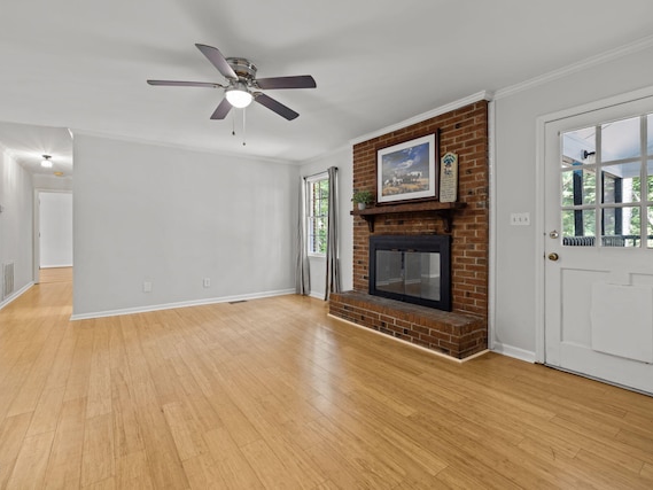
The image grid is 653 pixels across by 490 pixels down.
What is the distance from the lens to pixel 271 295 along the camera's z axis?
5.66 m

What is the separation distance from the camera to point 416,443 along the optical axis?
1.72 meters

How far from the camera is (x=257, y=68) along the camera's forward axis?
8.44 ft

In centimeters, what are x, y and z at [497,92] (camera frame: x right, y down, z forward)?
(157, -140, 301)

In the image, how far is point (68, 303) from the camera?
5220 mm

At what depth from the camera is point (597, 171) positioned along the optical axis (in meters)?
2.49

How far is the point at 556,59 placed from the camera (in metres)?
2.46

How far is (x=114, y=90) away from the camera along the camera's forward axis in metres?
2.97

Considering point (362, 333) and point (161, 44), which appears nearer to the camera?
point (161, 44)

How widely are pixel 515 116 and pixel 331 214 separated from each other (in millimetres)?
2819

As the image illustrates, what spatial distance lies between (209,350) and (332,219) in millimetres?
2722

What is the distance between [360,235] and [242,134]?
2068 millimetres

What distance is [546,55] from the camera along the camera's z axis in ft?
7.91

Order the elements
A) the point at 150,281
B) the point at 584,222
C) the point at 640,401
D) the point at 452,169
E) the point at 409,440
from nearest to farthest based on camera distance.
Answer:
1. the point at 409,440
2. the point at 640,401
3. the point at 584,222
4. the point at 452,169
5. the point at 150,281

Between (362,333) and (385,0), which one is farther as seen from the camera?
(362,333)

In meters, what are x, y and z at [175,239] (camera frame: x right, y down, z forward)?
(-2.19, -0.08, 4.80)

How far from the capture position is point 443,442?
5.68 feet

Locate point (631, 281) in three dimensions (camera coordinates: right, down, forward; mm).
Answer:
(2152, 260, 2307)

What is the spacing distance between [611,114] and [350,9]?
2036mm

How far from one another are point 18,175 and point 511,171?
7839 mm

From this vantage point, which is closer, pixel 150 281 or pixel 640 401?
pixel 640 401

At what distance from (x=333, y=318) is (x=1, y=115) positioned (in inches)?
169

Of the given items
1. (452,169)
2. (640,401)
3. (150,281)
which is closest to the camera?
(640,401)
